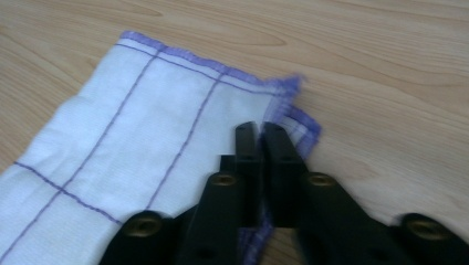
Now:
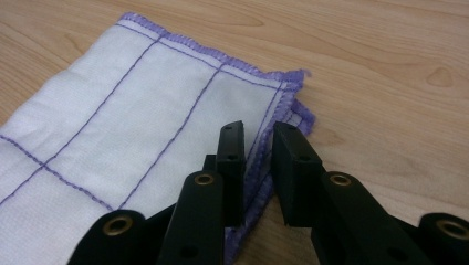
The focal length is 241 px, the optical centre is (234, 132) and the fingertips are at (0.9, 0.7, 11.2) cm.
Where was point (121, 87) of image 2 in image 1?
[126, 107]
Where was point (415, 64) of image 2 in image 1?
[455, 85]
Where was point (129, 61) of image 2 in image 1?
[131, 79]
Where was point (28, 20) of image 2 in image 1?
[52, 46]
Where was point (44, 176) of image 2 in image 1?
[63, 199]
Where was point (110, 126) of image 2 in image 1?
[119, 146]
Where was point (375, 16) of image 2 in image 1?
[406, 30]
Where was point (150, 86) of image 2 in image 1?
[154, 103]
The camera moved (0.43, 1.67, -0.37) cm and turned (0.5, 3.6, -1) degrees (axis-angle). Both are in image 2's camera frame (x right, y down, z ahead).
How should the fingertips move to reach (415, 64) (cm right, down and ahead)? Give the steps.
Same point in image 1: (455, 85)
Lens distortion: small
Without the rotation = (455, 85) rotated by (-0.5, -3.6, 1) degrees = (429, 93)
Shift in y = 93 − 64 = 29 px
Pixels from centre = 93 − 132 = -39 px
Depth = (focal length × move down − pixels from centre × move ahead) ÷ shift = (241 × 1.67 − (-39) × (-0.37)) ÷ 29 = (402.47 − 14.43) ÷ 29 = 388.04 ÷ 29 = 13.4 cm
Right of the camera = (x − centre x) × depth ÷ focal length = (415 − 234) × 13.4 ÷ 241 = 10.1 cm
Down from the camera = (y − centre y) × depth ÷ focal length = (64 − 132) × 13.4 ÷ 241 = -3.8 cm
From the fingertips = (right, down, depth) − fingertips = (10.1, -3.8, 13.4) − (0.9, 0.7, 11.2) = (9.2, -4.5, 2.2) cm
Between the fingers? no
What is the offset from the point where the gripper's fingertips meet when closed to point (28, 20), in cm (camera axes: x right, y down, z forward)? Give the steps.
Same point in image 1: (52, 46)
Lens distortion: small
Without the rotation = (52, 46) rotated by (-0.5, -3.6, 1) degrees = (29, 41)
Shift in y = 41 − 20 = 21 px
Pixels from centre = 41 − 132 = -91 px
Depth = (focal length × move down − pixels from centre × move ahead) ÷ shift = (241 × 1.67 − (-91) × (-0.37)) ÷ 21 = (402.47 − 33.67) ÷ 21 = 368.8 ÷ 21 = 17.6 cm
Right of the camera ≈ -15.2 cm
Down from the camera ≈ -8.2 cm
From the fingertips = (right, down, depth) − fingertips = (-15.2, -8.2, 17.6) − (0.9, 0.7, 11.2) = (-16.1, -8.9, 6.4) cm
Between the fingers? no
